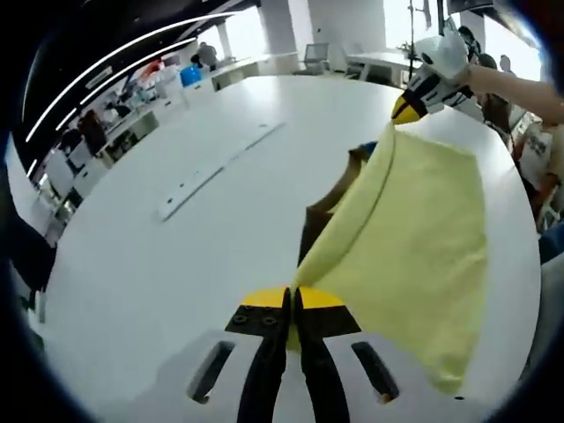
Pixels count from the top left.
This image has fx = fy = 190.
<question>Range to the yellow garment at (415, 229)? I need it in centimetres.</question>
<answer>16.0 cm</answer>
<question>So which is further, the surface at (256, 317) or the surface at (166, 260)?</question>
<answer>the surface at (166, 260)</answer>
<question>Give an estimate of the distance between the surface at (256, 317) and the yellow garment at (415, 229). I need it in centimetres.</question>
<answer>16.9 cm</answer>
<question>How far does the surface at (353, 293) lie from the point of view of this shot? I need it in centimetres.</question>
<answer>13.7 cm</answer>
